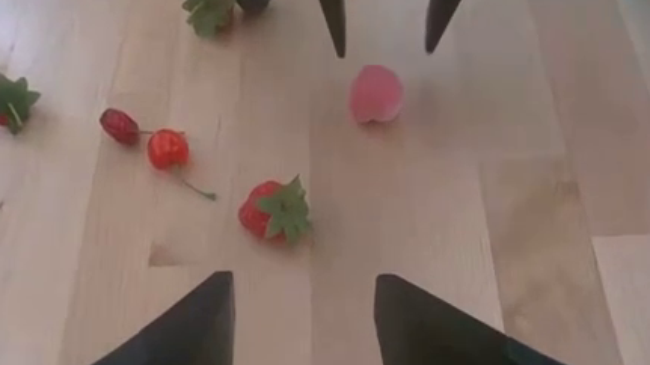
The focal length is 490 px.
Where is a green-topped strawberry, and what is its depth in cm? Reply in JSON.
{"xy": [8, 98], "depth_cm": 32.9}
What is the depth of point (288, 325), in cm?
25.3
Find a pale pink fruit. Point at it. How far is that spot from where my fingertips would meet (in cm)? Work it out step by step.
Where the fingertips would meet: pixel (306, 310), depth ≈ 10.9 cm
Pale pink fruit: pixel (373, 101), depth ≈ 27.7 cm
Ahead = object depth − fingertip depth = 27.7 − 10.9 = 16.8 cm
Right of the fingertips ≈ 5.4 cm
Down from the fingertips ≈ -9.0 cm
Distance = √(ahead² + right² + down²) = √(16.8² + 5.4² + (-9.0)²) = 19.8 cm
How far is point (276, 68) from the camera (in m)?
0.326
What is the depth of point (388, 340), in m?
0.098
